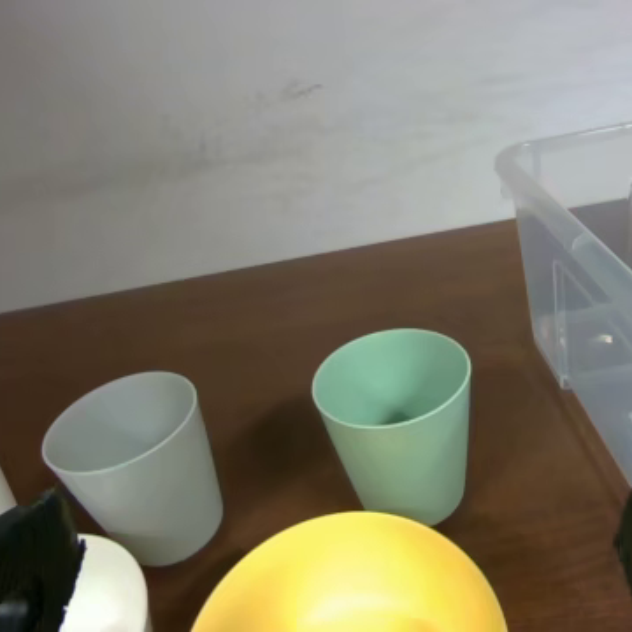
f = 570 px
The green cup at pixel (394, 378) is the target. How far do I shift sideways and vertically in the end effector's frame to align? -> right 2.3 cm, then down 10.0 cm
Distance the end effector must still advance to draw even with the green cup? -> 20.2 cm
